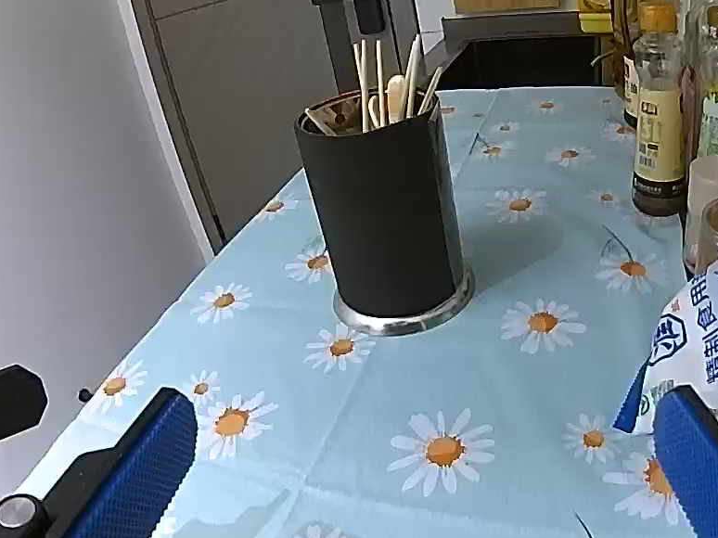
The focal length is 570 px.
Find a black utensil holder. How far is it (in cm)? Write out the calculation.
Pixel: (383, 185)
Edge pixels: (322, 230), (454, 206)
Size in pixels = sqrt((454 - 322)^2 + (230 - 206)^2) = 134 px
Real size: about 9.8 cm
Distance = focal length * real size / size in pixels = 570 * 9.8 / 134 = 41.7 cm
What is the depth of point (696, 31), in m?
0.427
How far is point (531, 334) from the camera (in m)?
0.410
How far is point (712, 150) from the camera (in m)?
0.420
